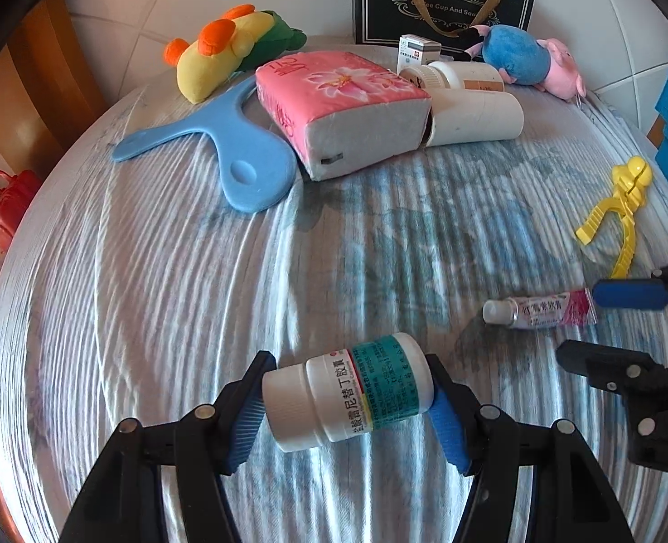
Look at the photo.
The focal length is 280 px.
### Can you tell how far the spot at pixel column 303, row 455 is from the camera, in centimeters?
approx. 10.3 centimeters

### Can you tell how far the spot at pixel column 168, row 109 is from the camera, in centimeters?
approx. 27.4 centimeters

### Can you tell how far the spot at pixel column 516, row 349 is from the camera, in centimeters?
approx. 11.7 centimeters

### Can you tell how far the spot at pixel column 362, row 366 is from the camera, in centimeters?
approx. 8.9 centimeters

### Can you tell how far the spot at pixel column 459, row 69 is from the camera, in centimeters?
approx. 17.8 centimeters

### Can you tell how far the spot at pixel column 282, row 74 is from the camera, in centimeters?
approx. 15.5 centimeters

